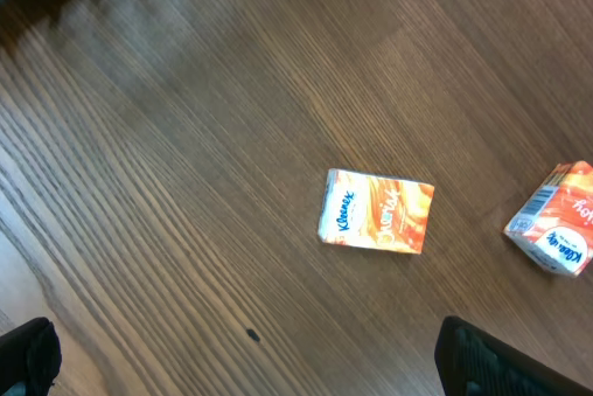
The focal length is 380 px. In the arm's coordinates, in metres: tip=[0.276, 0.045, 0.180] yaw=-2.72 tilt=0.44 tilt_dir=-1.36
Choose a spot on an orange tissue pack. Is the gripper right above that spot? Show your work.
Orange tissue pack: pixel (376, 207)
Spot straight below the gripper: (222, 241)
Offset right in the picture ≈ 0.106 m
Offset up in the picture ≈ 0.027 m
Picture right, in the arm's axes = (cos(yaw), sin(yaw)) = (cos(-2.72), sin(-2.72)) = (-0.912, -0.409)
Picture up, in the arm's axes = (-sin(yaw), cos(yaw)) = (0.409, -0.912)
Move = offset right · picture right + offset up · picture up = 0.106 · (-0.912, -0.409) + 0.027 · (0.409, -0.912) = (-0.086, -0.068) m
New position = tip + move = (0.276, 0.045) + (-0.086, -0.068) = (0.190, -0.023) m
Length of the move = √((-0.086)² + (-0.068)²) = 0.110 m
Lined up (within 0.02 m)? 0.110 ≥ 0.02, so no
